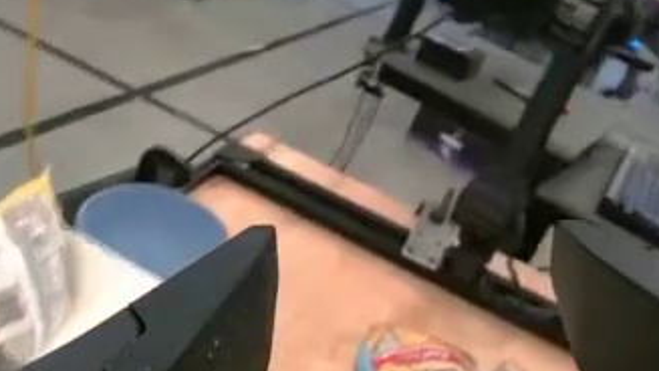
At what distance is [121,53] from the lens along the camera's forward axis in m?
3.26

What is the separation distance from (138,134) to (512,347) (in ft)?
7.12

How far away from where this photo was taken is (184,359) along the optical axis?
0.221 ft

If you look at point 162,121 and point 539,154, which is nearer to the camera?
point 539,154

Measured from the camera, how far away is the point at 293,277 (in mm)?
782

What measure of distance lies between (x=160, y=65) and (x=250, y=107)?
0.52m

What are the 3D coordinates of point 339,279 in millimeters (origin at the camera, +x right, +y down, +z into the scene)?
(13, 113, 811)

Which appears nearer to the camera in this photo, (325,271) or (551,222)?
(325,271)

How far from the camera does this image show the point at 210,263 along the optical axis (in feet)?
0.30

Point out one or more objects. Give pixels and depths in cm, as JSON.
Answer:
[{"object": "blue bowl", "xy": [156, 234], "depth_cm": 70.3}]

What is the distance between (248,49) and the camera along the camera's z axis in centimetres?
395.0

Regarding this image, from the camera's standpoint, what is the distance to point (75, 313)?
59.5 cm

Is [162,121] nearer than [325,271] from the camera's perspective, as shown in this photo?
No

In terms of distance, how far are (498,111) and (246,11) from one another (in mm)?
3664

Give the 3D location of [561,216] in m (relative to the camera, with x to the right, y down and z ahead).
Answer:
(0.396, 0.052, 1.112)

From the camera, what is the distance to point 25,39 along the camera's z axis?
304.0cm

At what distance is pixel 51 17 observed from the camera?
11.001 ft

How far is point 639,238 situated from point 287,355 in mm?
699
